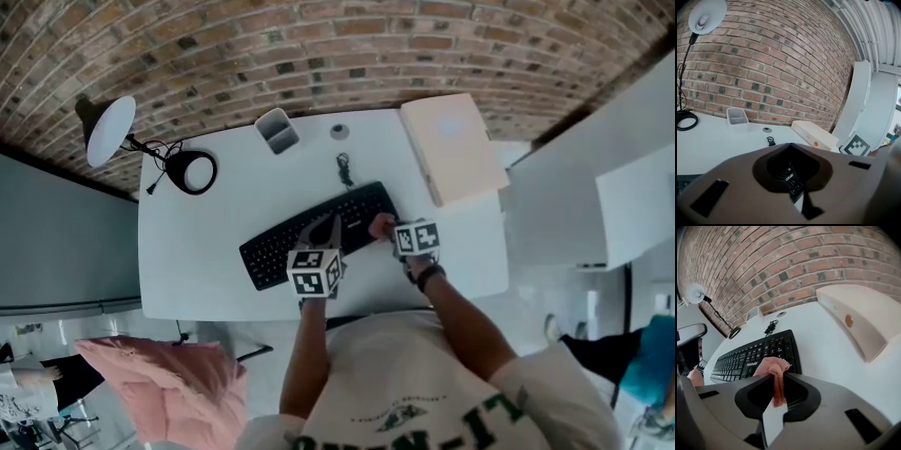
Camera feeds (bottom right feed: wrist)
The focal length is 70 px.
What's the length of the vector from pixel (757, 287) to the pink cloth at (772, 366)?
44.1 cm
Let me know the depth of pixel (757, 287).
31.1 cm
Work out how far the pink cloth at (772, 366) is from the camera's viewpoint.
9.9 cm
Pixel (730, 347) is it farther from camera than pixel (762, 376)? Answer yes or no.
yes
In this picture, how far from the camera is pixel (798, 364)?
11.1 cm
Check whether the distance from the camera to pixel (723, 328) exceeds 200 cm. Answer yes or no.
no
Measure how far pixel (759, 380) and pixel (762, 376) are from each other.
1.4 cm
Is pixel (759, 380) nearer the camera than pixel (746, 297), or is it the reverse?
pixel (759, 380)
